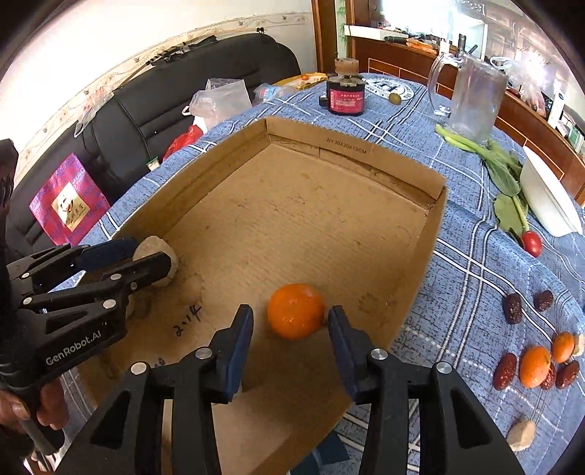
[INFO] the orange located at <295, 311> distance from the box located at <351, 146> (centimeters): 15.6
[INFO] the orange located at <295, 311> depth value (centimeters): 11.7
[INFO] Distance (point <407, 94>, point <243, 156>) (centimeters): 36.7
[INFO] point <182, 137> depth (centimeters): 54.9
[INFO] the box located at <351, 146> depth from viewpoint (centimeters): 18.6
[INFO] est. distance point <400, 230> to point <395, 77> (centimeters): 48.2
